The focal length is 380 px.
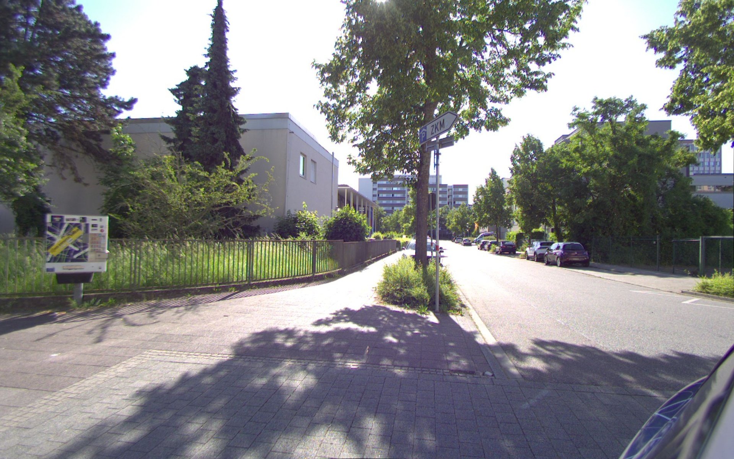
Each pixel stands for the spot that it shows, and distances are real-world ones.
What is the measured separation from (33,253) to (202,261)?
3343 millimetres

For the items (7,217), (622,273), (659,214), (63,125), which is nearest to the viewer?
(622,273)

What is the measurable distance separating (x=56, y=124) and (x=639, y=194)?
37275 millimetres

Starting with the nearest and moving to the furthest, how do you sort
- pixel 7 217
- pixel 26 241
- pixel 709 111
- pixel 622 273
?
pixel 26 241 → pixel 709 111 → pixel 622 273 → pixel 7 217

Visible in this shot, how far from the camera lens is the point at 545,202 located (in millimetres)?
30197

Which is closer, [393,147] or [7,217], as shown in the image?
[393,147]

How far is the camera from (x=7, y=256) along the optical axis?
7899mm

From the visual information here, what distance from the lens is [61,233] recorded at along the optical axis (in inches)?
272

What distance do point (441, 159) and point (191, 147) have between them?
15.0m

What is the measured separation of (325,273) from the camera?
12323mm

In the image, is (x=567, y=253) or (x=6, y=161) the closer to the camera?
(x=6, y=161)

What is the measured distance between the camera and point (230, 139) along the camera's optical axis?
731 inches

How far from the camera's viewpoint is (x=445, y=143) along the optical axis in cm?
744

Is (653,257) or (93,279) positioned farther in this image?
(653,257)

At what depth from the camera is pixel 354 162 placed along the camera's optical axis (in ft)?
39.4

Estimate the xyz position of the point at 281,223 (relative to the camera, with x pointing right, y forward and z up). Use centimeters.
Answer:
(-418, 1979, 8)

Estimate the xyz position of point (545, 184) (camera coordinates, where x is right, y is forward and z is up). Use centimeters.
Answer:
(1527, 3161, 322)

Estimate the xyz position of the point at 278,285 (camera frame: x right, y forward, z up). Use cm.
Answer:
(-220, 1005, -155)

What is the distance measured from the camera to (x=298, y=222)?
64.3 ft

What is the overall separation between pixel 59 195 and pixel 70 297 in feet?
73.4

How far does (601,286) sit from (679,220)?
2080cm

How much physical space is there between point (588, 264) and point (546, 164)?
10963 millimetres

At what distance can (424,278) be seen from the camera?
28.9 feet
